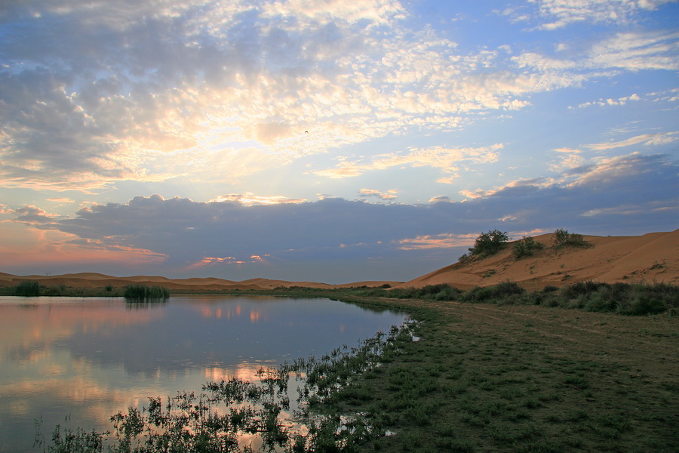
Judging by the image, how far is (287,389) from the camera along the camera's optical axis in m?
7.91

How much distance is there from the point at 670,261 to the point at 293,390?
2464cm

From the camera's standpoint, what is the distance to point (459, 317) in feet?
67.4

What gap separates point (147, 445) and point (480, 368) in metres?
6.87

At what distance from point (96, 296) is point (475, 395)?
153ft

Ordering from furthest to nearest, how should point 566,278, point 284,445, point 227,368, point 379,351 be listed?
point 566,278, point 379,351, point 227,368, point 284,445

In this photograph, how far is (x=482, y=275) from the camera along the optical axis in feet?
141

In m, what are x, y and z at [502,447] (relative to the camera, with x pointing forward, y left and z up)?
(4.80, -1.98, -2.68)

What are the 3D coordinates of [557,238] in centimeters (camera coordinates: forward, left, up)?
(4119, -2279, -122)

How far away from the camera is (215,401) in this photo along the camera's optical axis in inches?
277

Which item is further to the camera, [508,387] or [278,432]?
[508,387]

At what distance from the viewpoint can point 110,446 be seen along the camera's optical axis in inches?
199

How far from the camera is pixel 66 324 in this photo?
674 inches

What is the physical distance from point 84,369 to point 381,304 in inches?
1060

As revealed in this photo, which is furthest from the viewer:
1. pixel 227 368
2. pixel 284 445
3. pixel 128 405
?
pixel 227 368

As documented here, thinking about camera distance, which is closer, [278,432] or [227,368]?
[278,432]

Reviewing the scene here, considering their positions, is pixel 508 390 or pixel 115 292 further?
pixel 115 292

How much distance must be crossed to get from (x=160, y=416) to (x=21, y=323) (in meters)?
15.3

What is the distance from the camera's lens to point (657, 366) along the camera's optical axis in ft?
27.2

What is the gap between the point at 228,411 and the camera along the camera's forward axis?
258 inches

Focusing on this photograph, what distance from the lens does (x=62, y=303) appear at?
29.6m

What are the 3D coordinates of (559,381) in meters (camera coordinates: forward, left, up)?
(7.55, -4.21, -2.96)

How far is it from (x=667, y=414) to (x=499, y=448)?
2.79 meters
